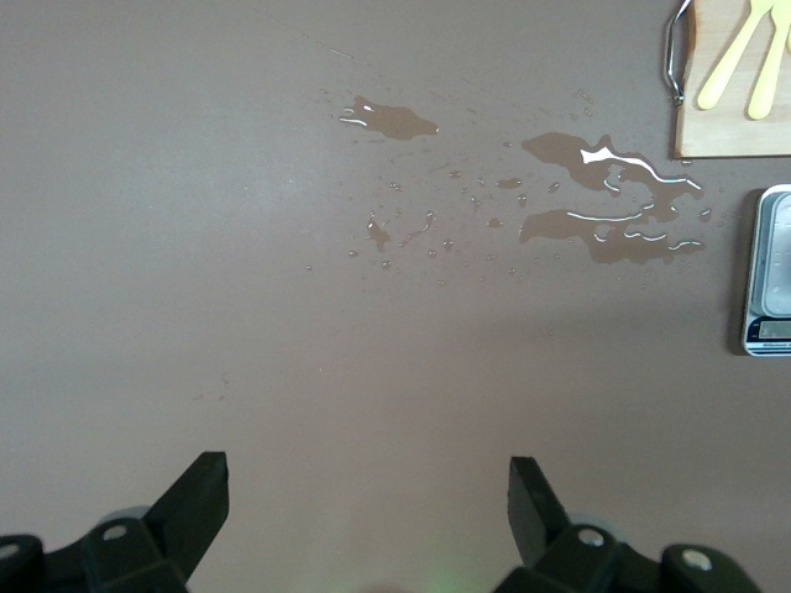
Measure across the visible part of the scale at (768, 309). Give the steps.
Real size: about 19.7 cm
Edges: (766, 190), (766, 355)
Size in the image = 355 - 190 = 165 px
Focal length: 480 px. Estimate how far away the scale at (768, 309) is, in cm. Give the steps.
Depth = focal length * real size / size in the image = 480 * 19.7 / 165 = 57.3 cm
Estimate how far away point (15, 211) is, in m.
0.592
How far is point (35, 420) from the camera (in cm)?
64.6
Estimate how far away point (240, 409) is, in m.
0.636
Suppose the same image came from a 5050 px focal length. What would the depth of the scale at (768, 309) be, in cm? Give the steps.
Depth = focal length * real size / size in the image = 5050 * 19.7 / 165 = 602.9 cm
